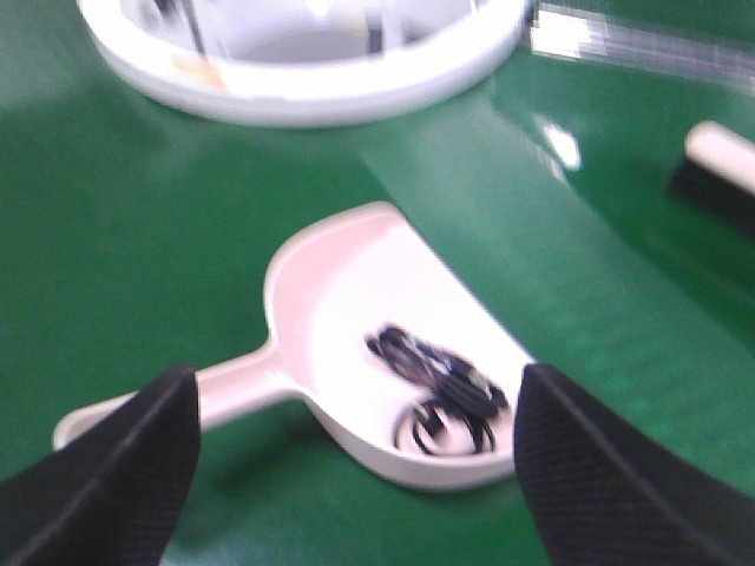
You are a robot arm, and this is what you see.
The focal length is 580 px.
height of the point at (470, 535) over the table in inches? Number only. 0.0
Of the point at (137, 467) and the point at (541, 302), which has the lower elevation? point at (541, 302)
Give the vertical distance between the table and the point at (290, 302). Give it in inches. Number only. 0.9
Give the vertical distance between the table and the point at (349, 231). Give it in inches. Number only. 1.6
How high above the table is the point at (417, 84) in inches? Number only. 1.6
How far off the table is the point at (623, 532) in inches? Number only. 11.0
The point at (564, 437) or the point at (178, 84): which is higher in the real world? point at (564, 437)
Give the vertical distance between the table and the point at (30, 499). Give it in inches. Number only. 11.4
